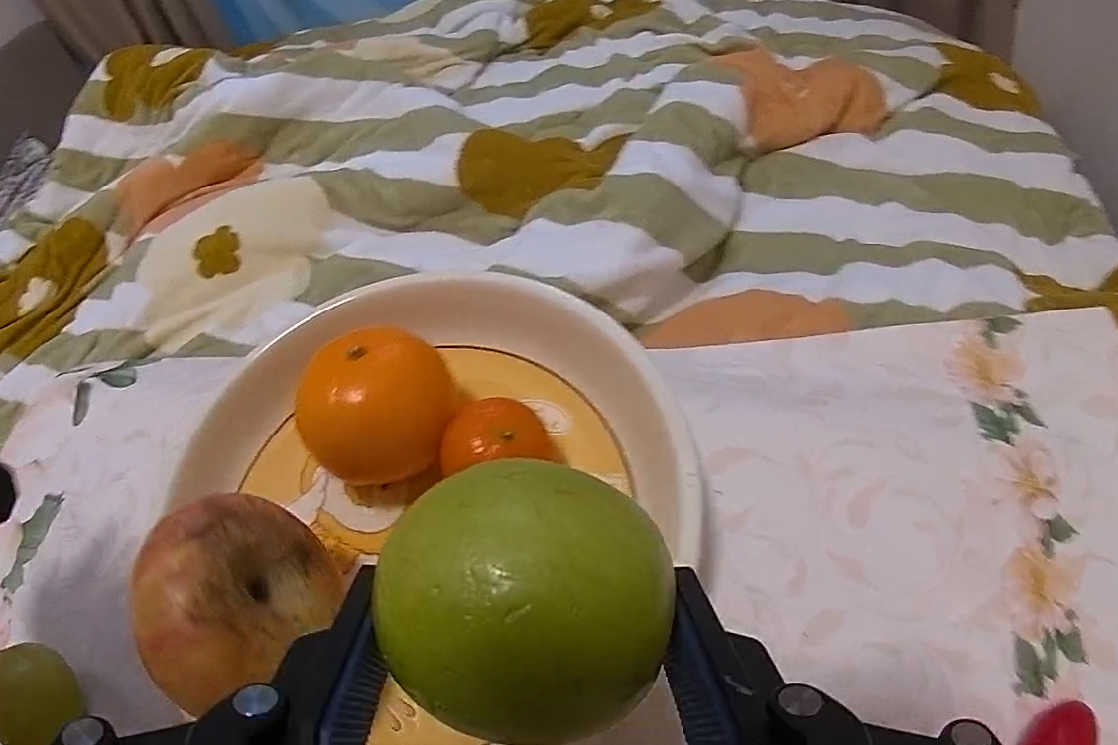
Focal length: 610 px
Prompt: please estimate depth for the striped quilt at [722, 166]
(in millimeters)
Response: around 553 millimeters

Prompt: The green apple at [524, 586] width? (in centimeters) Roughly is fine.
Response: around 5 centimeters

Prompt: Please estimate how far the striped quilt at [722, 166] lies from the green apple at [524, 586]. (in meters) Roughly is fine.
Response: around 0.58 meters

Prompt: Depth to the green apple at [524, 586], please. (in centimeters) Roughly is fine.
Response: around 9 centimeters

